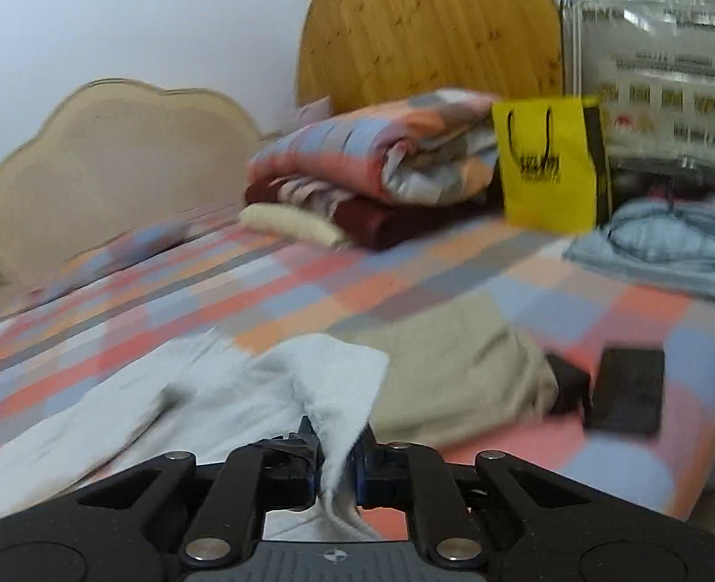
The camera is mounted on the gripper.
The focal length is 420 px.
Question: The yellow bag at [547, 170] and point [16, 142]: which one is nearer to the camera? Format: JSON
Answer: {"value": "yellow bag at [547, 170]"}

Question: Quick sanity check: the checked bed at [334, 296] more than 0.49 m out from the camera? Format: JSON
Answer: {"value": true}

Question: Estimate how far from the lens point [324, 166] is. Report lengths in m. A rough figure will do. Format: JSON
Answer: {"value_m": 0.91}

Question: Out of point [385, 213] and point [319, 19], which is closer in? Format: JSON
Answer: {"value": "point [385, 213]"}

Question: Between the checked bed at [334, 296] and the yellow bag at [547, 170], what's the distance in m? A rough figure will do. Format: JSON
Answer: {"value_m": 0.46}

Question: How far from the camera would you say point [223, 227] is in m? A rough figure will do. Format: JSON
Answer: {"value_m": 1.52}

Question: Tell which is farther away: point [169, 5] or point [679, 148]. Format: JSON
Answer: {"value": "point [169, 5]"}

